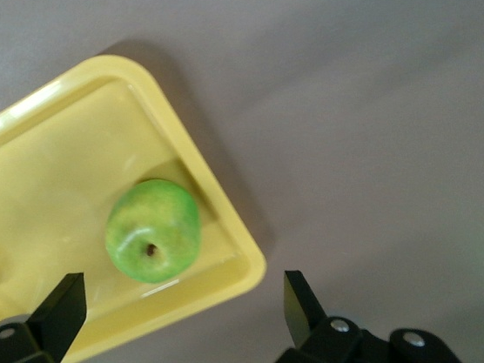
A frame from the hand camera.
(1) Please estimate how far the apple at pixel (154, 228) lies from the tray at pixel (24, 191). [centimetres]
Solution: They're about 13.6 centimetres apart.
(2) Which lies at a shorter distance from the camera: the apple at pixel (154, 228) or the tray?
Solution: Looks like the apple.
